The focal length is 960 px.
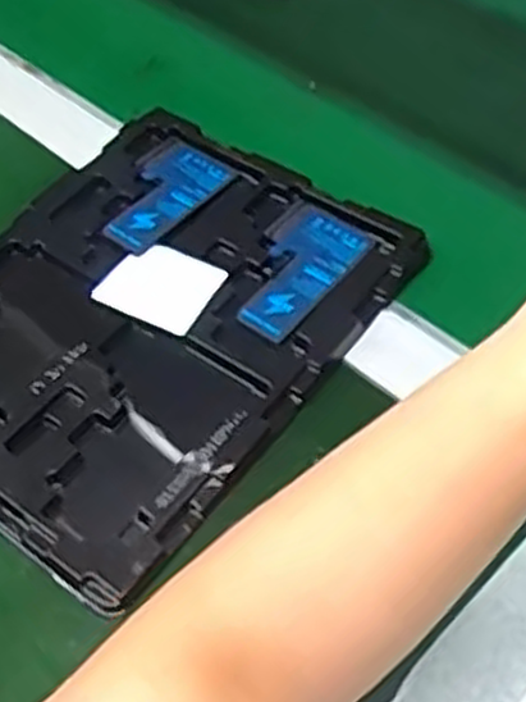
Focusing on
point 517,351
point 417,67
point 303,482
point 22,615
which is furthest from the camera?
point 417,67

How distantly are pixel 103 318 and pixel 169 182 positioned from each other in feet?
0.365

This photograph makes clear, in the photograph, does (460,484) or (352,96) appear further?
(352,96)

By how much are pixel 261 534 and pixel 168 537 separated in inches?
4.36

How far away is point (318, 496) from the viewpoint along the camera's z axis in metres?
0.358

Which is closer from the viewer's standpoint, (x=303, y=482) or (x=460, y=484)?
(x=460, y=484)

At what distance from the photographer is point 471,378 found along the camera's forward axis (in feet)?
1.119

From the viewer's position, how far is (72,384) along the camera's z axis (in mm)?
505

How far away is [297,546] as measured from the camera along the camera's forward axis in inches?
13.71

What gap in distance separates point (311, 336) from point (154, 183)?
157 millimetres

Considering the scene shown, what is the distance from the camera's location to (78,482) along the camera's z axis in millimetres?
477

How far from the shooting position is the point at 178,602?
14.11 inches

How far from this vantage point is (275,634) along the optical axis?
33.7 centimetres

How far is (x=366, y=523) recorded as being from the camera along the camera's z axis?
34.0 cm

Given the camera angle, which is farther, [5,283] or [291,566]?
[5,283]

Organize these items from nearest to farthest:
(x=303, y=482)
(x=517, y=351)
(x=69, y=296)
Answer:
(x=517, y=351) < (x=303, y=482) < (x=69, y=296)

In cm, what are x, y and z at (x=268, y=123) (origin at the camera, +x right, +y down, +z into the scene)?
(0.4, -19.0, 79.1)

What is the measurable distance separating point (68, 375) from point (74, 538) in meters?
0.089

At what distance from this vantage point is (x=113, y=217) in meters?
0.591

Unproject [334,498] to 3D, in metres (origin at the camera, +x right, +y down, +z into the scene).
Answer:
(0.025, 0.052, 0.351)

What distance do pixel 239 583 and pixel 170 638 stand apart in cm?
3.0

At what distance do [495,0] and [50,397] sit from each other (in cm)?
47.8

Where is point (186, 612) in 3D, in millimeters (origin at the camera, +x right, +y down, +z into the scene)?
(-28, 92, 351)
